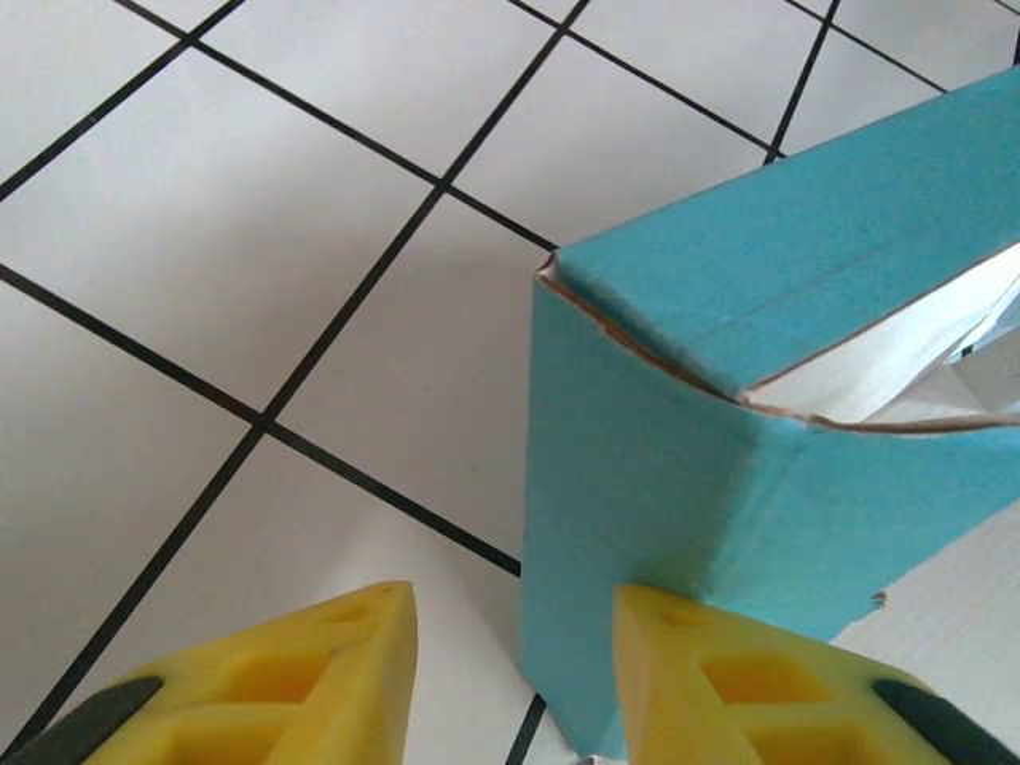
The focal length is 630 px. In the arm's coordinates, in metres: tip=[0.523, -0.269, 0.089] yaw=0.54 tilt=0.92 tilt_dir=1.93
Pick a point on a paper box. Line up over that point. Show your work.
Paper box: at (670, 480)
Where the gripper would land: (449, 641)
Offset right in the image ≈ 0.010 m
Offset up in the image ≈ 0.011 m
Image right, in the arm's axes = (cos(yaw), sin(yaw)) = (cos(0.54), sin(0.54)) = (0.858, 0.514)
Image up, in the arm's axes = (-sin(yaw), cos(yaw)) = (-0.514, 0.858)
Move = offset right · image right + offset up · image up = 0.010 · (0.858, 0.514) + 0.011 · (-0.514, 0.858) = (0.003, 0.015) m
Goal = tip + move = (0.523, -0.269) + (0.003, 0.015) = (0.526, -0.254) m
Distance to move = √(0.003² + 0.015²) = 0.015 m
Already lined up (within 0.02 m)? 0.015 < 0.02, so yes
